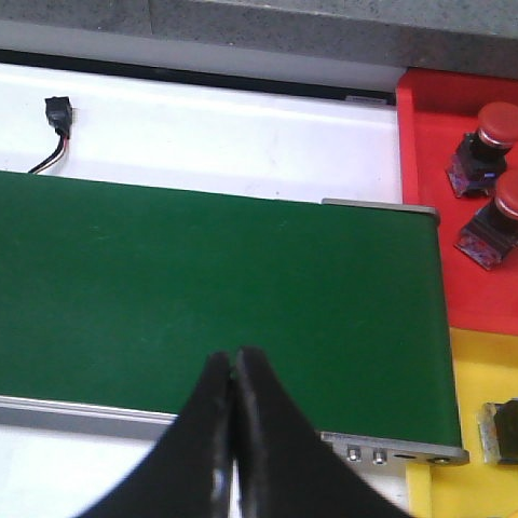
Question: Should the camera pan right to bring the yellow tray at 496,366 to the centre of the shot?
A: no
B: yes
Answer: B

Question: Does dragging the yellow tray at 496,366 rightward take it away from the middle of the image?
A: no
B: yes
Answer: B

